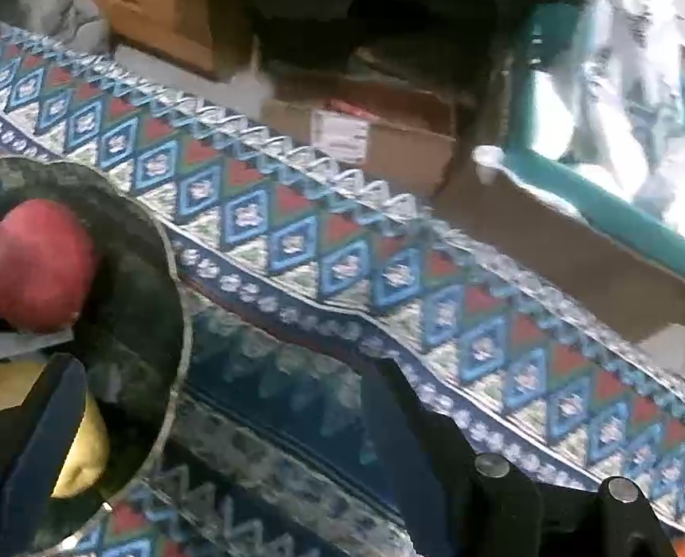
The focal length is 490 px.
The spot at (333, 14) vs the spot at (250, 80): is the first one farther from the camera?
no
What's the z-distance of the spot at (505, 136) from the camera? Reply in plain English.
Maybe 17.1in.
Quick one: depth of the spot at (352, 341)? Reply in plain English.
About 9.7in.
